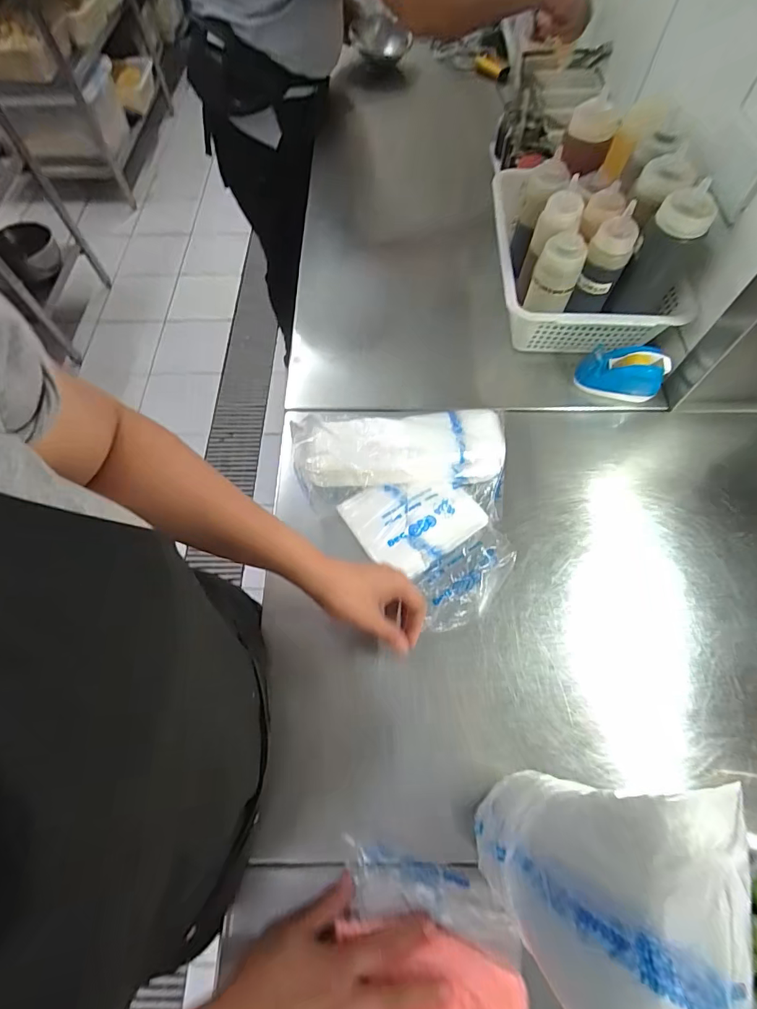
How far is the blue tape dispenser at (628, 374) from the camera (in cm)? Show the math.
Endpoints: (578, 363), (665, 380)
Physical size: about 13.2 cm
Size in pixels = sqrt((665 - 578)^2 + (380 - 363)^2) = 89 px
Focal length: about 440 px
Depth = focal length * physical size / size in pixels = 440 * 13.2 / 89 = 65.3 cm
